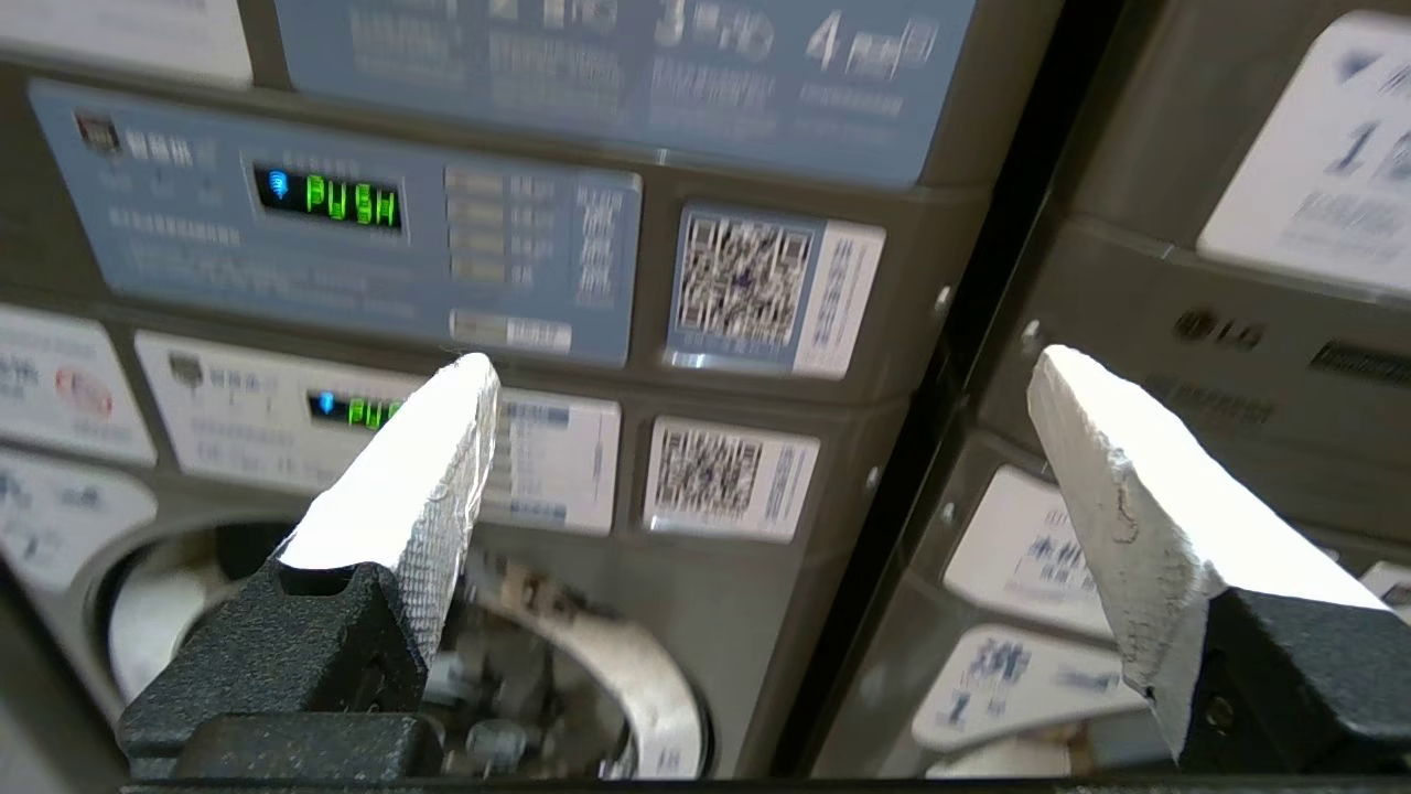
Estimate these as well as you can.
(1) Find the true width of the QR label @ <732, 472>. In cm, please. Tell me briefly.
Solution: The QR label @ <732, 472>: about 10.0 cm.
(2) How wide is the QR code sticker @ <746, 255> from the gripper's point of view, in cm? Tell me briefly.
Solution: 6.1 cm or so.
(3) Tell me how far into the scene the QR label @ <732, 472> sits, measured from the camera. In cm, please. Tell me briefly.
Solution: About 44.2 cm from the camera.
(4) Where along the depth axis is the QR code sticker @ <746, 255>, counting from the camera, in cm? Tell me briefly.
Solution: Approximately 35.2 cm.
